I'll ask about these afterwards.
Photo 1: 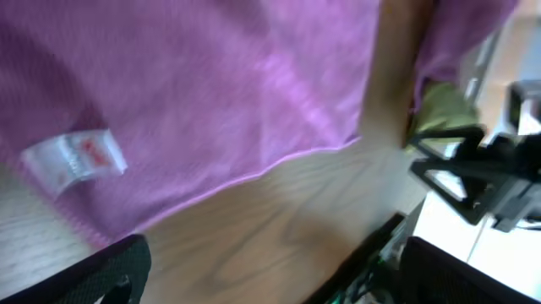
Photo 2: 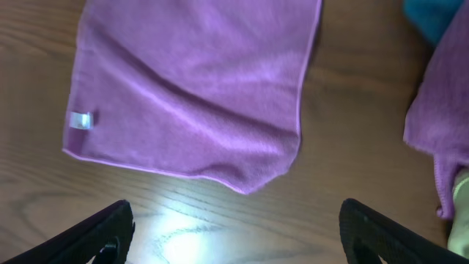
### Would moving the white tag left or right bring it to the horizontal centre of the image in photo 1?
right

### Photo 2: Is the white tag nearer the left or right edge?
left

